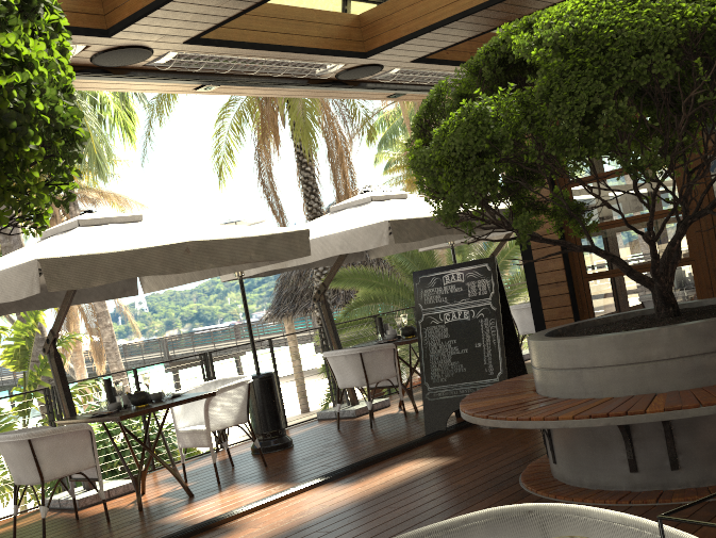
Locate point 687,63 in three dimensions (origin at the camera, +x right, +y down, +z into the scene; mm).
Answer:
(1880, -1169, 5513)

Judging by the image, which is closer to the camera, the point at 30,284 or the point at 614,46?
the point at 614,46

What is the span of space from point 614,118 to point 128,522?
4.36m

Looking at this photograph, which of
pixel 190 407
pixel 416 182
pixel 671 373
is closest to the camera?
pixel 671 373

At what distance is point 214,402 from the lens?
7.55 m

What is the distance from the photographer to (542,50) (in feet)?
14.9

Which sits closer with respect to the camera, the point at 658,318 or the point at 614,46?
the point at 614,46

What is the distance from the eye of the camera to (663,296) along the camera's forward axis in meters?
5.35

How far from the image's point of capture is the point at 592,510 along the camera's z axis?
2.02m

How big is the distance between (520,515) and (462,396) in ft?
19.2

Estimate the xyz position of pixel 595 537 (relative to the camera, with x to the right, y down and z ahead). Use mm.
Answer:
(502, 569, 2000)

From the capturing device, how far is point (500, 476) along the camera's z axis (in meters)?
5.96

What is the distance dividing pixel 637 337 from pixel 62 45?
3571mm

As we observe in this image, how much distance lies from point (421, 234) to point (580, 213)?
222cm

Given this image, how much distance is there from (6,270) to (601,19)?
12.6 feet

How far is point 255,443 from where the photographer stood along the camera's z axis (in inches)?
308

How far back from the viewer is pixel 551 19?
4764 mm

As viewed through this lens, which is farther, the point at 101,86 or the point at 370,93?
the point at 370,93

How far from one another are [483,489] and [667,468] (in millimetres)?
1203

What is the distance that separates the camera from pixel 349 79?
747cm

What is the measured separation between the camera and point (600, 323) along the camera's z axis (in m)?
6.29

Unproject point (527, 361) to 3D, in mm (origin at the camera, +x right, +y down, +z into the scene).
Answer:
(2203, 1212, 12364)

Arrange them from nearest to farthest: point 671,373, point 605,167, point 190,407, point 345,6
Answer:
point 671,373
point 345,6
point 190,407
point 605,167
